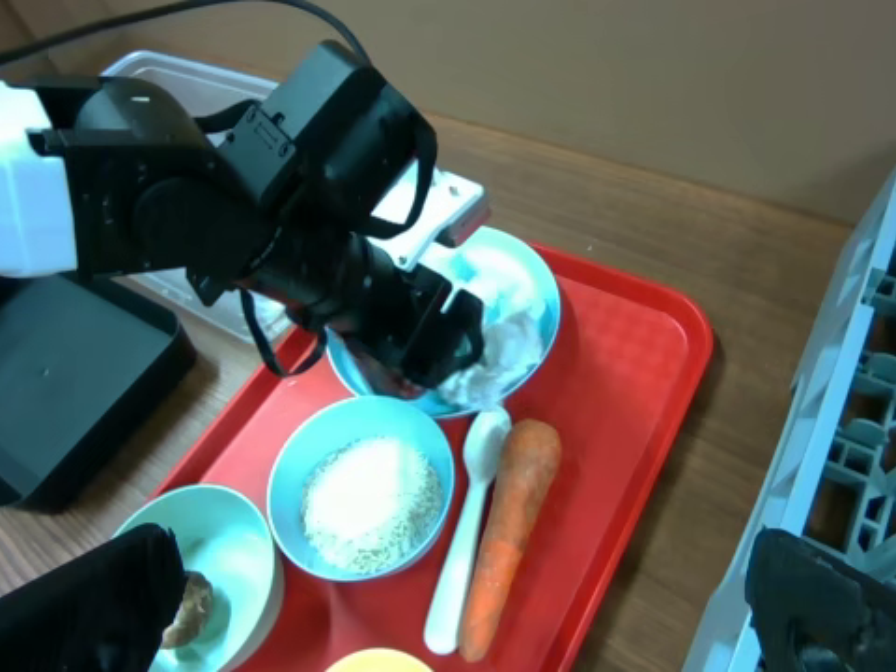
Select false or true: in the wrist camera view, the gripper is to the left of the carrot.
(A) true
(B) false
A

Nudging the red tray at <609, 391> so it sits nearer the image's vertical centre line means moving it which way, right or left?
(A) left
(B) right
A

